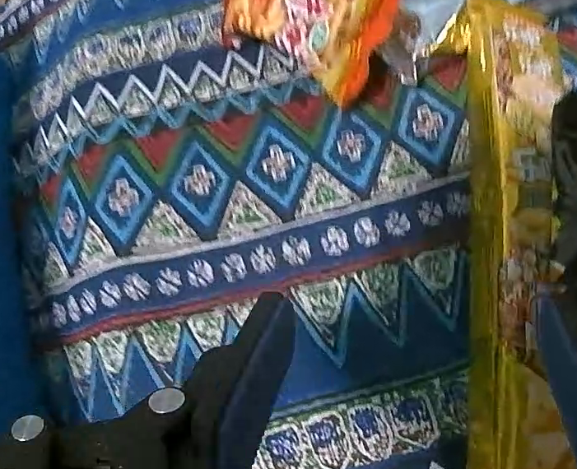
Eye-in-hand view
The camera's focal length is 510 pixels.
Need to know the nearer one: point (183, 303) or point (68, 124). Point (183, 303).
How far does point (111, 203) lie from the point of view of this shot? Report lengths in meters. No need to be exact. About 0.22 m.
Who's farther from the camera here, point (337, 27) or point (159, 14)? Point (159, 14).
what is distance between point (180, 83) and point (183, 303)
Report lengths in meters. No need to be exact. About 0.11 m.
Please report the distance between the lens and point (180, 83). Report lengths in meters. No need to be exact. About 0.24 m.
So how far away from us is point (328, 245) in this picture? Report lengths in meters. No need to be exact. About 0.21 m.
